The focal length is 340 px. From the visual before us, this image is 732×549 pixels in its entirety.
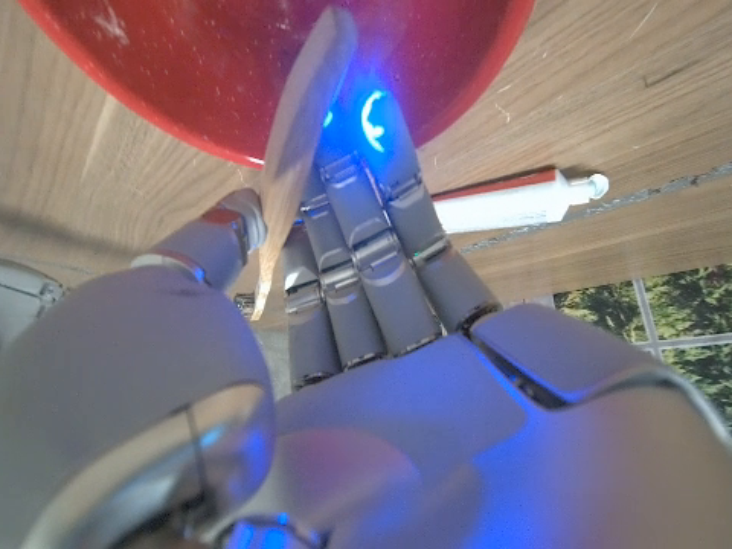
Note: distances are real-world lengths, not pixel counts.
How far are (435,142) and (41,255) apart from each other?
21.26 inches

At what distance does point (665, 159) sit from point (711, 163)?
38 millimetres

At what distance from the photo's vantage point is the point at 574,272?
48.9 centimetres

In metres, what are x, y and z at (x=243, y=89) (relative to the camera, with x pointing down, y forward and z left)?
(-0.081, 0.162, 0.058)

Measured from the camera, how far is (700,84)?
0.668ft

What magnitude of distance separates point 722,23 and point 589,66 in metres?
0.053

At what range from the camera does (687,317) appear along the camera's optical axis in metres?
0.466

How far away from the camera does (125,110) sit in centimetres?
22.1

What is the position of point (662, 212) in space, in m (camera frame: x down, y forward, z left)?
(-0.054, 0.334, -0.280)

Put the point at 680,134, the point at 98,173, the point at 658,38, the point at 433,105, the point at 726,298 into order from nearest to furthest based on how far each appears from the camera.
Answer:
the point at 433,105, the point at 658,38, the point at 680,134, the point at 98,173, the point at 726,298

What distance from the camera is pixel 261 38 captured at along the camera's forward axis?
6.32 inches

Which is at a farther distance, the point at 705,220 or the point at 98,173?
the point at 705,220

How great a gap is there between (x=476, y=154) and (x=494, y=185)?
36 millimetres

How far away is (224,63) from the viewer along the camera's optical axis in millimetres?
158

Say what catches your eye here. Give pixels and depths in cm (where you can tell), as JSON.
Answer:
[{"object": "bowl", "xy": [180, 77], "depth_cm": 14.8}, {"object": "toothbrush", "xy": [293, 145]}]

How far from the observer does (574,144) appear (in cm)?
24.9

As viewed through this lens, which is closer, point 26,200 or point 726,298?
point 26,200

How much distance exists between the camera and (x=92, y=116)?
0.226 m
